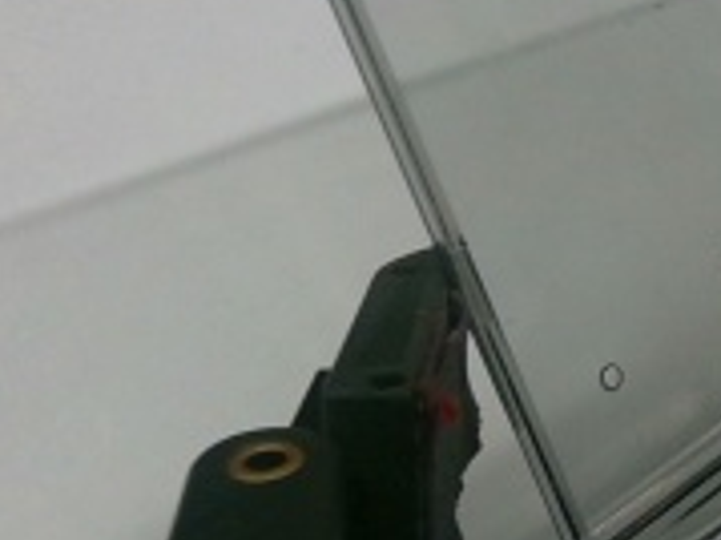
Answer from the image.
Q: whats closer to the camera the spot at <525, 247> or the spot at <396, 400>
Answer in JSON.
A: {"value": "spot at <396, 400>"}
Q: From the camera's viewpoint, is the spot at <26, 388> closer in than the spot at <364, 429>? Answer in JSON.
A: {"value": false}
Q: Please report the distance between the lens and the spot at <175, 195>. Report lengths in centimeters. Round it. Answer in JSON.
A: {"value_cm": 21}
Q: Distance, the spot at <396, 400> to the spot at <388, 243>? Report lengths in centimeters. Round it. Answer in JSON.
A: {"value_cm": 12}
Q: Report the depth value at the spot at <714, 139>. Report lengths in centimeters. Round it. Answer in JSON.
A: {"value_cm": 11}
